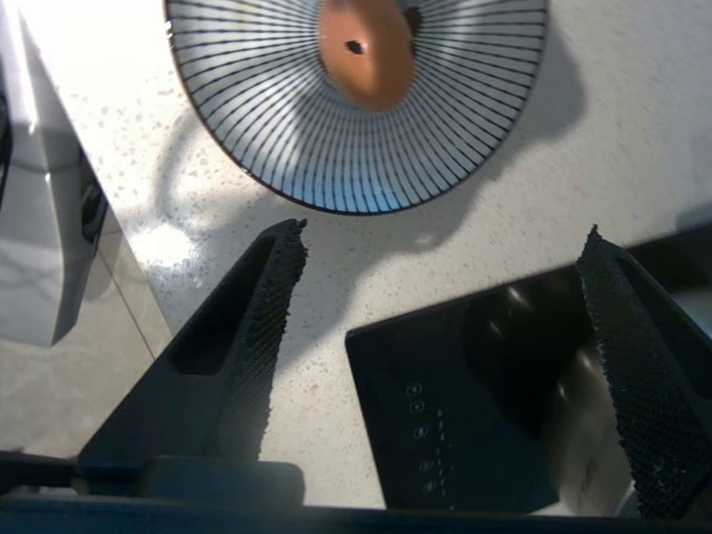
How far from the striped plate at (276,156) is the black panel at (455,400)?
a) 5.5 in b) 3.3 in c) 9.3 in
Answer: c
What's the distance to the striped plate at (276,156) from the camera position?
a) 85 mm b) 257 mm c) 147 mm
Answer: b
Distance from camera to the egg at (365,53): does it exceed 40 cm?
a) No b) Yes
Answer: a
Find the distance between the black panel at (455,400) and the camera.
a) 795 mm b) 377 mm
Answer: b
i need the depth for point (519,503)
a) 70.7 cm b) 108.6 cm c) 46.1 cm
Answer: c
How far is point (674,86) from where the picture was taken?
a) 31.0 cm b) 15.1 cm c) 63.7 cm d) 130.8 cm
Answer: a
